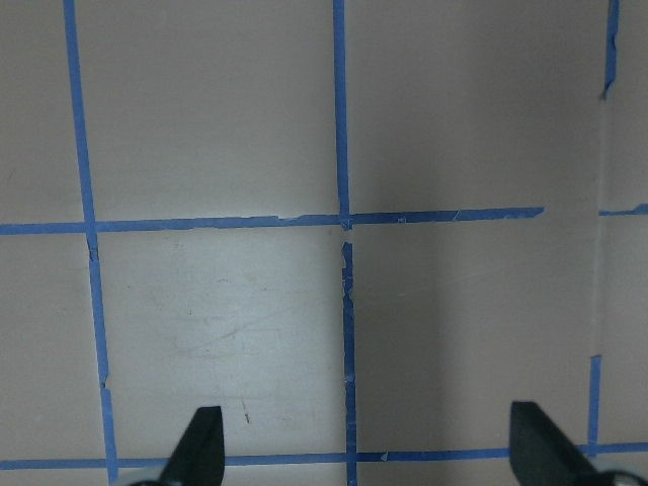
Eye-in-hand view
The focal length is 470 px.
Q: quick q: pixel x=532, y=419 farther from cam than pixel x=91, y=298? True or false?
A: false
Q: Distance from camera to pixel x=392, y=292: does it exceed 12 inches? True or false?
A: true
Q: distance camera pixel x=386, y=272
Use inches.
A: 17.6 inches
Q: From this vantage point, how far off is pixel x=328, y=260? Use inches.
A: 17.5 inches
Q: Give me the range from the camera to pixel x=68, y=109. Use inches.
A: 16.8 inches
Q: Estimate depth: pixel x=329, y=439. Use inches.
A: 18.5 inches
